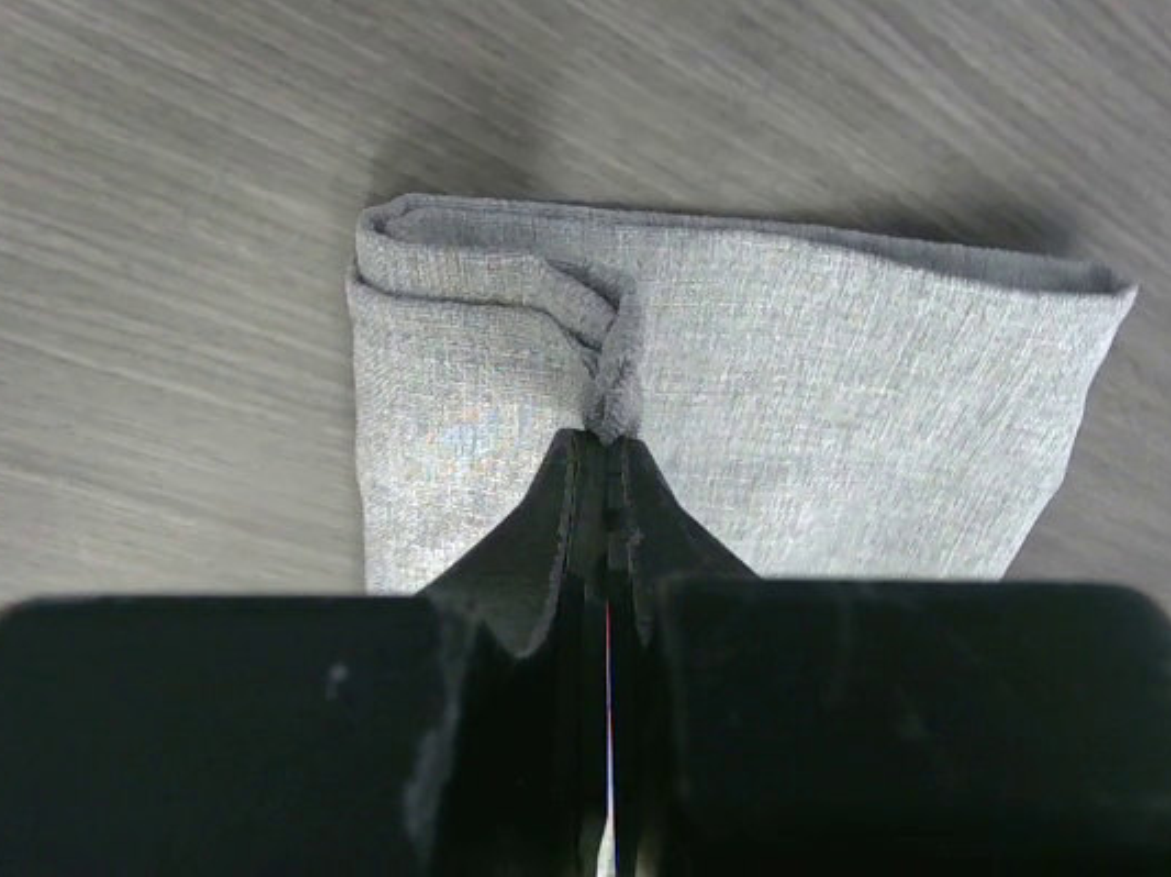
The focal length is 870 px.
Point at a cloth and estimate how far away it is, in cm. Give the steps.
Pixel: (855, 403)
Edges: (357, 393), (1086, 393)
Size in the image = 1086 - 357 = 729 px
Real size ≈ 17.8 cm
Depth = focal length * real size / size in the image = 870 * 17.8 / 729 = 21.2 cm
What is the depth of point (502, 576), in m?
0.086
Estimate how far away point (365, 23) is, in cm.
15.5
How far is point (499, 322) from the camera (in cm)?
17.6
